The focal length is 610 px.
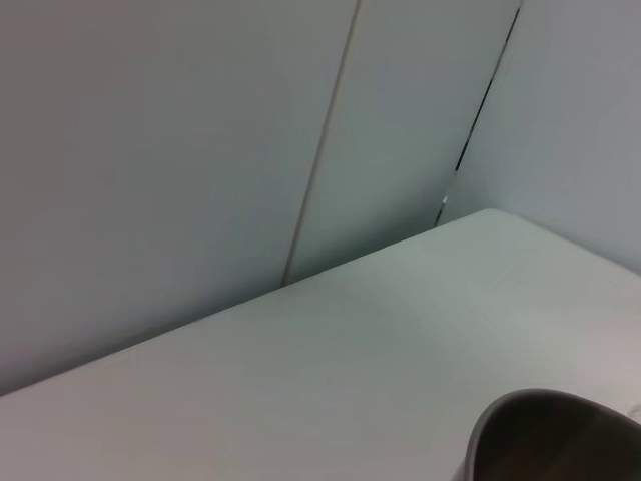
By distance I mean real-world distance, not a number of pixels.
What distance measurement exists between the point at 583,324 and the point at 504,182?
0.262 m

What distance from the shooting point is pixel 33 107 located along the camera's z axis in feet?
0.925

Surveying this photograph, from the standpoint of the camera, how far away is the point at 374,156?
0.569 metres

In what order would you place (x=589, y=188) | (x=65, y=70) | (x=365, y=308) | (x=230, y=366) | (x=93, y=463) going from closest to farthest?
(x=65, y=70) → (x=93, y=463) → (x=230, y=366) → (x=365, y=308) → (x=589, y=188)

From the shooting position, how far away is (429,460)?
1.246ft

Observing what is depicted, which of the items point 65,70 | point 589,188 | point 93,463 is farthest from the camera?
point 589,188

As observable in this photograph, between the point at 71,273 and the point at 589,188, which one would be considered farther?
the point at 589,188

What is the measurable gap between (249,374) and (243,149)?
150 mm

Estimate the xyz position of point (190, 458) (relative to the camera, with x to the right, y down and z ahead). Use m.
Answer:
(-0.067, 0.118, 0.337)

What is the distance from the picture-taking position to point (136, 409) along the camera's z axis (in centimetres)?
35.8

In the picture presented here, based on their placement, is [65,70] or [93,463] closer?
[65,70]

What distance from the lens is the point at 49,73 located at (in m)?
0.278

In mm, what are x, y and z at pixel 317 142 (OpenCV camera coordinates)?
(3, -77, 469)

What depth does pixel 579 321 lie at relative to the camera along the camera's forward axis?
59.2 centimetres

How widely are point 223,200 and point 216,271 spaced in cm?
6.1

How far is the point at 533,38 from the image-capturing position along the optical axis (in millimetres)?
727

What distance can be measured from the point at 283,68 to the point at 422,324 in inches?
9.64

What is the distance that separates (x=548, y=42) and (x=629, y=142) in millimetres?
149

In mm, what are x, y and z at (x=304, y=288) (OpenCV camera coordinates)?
(-7, 39, 520)

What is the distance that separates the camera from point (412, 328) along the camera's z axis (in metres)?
0.508

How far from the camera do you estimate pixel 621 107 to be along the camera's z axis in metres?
0.699

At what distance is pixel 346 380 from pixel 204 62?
0.230 m

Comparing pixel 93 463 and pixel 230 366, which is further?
pixel 230 366
